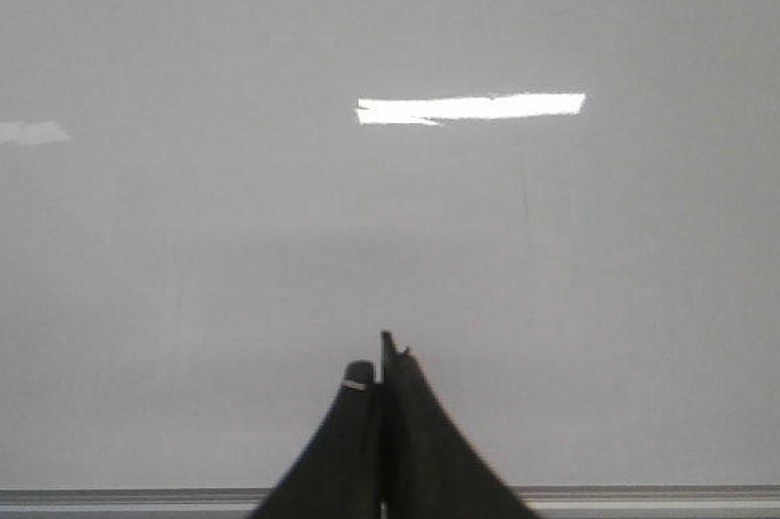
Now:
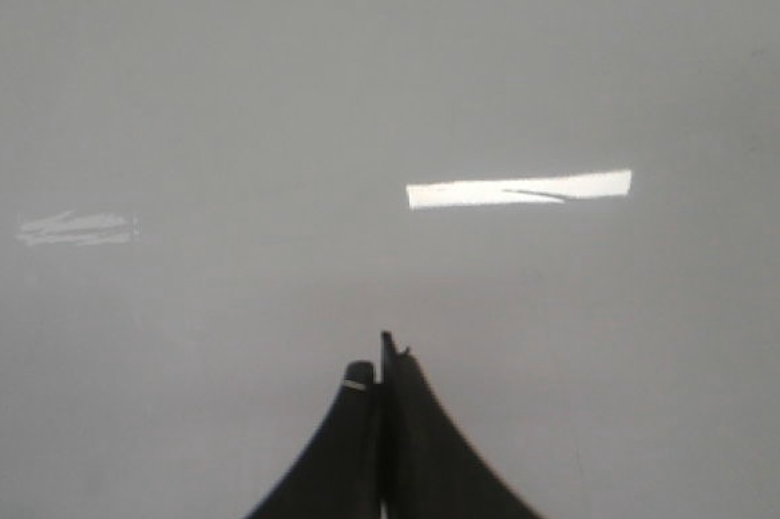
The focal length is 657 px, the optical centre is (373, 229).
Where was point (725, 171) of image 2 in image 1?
out of view
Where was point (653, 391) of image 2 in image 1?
[613, 116]
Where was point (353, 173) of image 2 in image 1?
out of view
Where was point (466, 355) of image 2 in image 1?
[395, 75]
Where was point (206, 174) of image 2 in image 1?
out of view
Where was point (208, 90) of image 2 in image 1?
out of view
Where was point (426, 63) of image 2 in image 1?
out of view
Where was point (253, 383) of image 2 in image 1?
[133, 112]
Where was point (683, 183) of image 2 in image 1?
out of view
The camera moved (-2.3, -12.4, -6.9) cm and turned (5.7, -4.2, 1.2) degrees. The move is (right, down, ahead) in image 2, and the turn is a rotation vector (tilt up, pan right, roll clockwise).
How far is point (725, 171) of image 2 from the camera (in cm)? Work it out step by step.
Match in image 1: out of view, so can't triangulate
Estimated depth ~ 39.4 cm
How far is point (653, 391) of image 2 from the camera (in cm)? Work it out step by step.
Match in image 1: (613, 116)
Lens distortion: small
Without the rotation = (613, 116) rotated by (-5.7, 4.2, -1.2) degrees = (664, 174)
Disparity in y = 174 - 391 = -217 px
Pixels from centre = 174 - 229 = -55 px
Depth = (focal length * move down - pixels from centre * move ahead) / disparity = (657 * (-12.4) - (-55) * (-6.9)) / (-217) = (-8146.8 - 379.5) / (-217) = -8526.3 / (-217) = 39.3 cm
